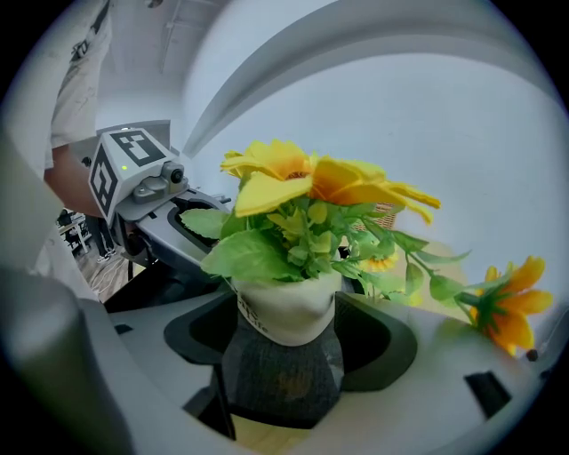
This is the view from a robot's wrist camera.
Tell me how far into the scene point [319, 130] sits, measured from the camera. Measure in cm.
Around 43.7 centimetres.
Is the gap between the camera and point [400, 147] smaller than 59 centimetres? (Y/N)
Y
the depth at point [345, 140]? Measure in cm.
The camera is 39.0 centimetres from point [345, 140].
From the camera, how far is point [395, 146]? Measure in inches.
11.5 inches or so.
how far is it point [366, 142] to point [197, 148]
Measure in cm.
Roughly 216.5 centimetres in a straight line.
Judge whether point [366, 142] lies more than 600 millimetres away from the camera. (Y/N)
N
